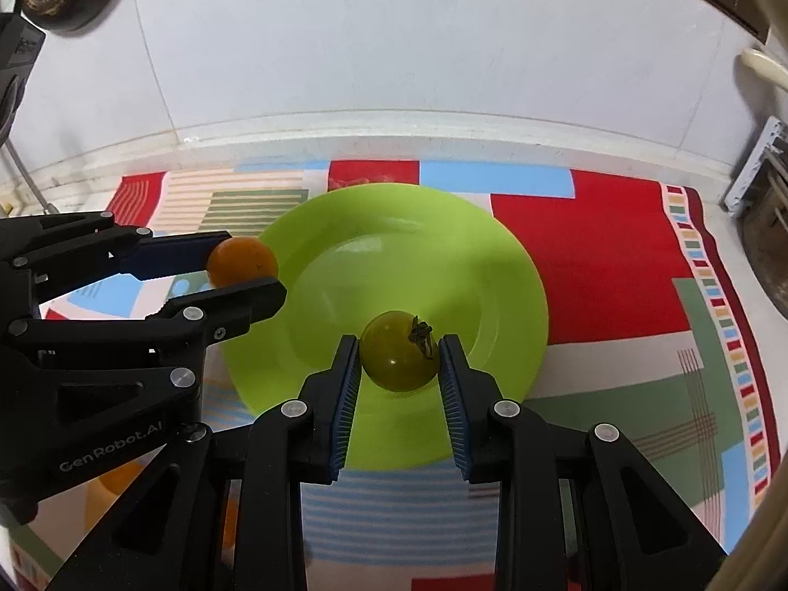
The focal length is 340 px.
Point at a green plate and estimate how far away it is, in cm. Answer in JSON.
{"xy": [361, 251], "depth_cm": 25.6}
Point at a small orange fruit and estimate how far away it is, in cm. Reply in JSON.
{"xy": [236, 261], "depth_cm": 13.4}
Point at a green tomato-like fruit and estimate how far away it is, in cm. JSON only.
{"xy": [398, 348], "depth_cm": 10.6}
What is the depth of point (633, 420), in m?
0.169
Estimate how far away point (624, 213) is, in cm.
28.6
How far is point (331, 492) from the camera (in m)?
0.153
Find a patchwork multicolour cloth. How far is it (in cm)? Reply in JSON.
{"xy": [652, 350], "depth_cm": 20.0}
